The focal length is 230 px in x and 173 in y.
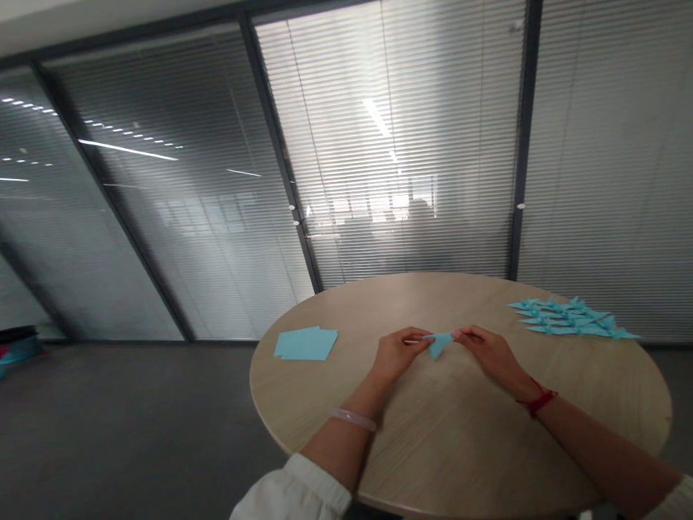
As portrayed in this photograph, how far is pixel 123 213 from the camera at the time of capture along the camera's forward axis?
5.521 feet

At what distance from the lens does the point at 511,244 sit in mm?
1050

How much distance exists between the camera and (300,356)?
522mm

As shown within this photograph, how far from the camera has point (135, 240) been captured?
1.745m

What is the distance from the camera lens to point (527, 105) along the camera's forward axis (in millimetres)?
805

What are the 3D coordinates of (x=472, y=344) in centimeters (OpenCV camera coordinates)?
(20.1, 18.1, 34.2)

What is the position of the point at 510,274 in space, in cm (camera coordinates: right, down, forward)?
(89.0, 10.1, 112.7)

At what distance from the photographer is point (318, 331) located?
61.5 centimetres

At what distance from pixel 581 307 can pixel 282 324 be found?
2.637 feet

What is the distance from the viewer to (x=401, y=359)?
352mm

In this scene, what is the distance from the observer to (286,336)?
0.617 metres

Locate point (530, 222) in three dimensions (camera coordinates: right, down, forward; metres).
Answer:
(0.885, -0.245, 0.987)

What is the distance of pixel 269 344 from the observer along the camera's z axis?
588 millimetres
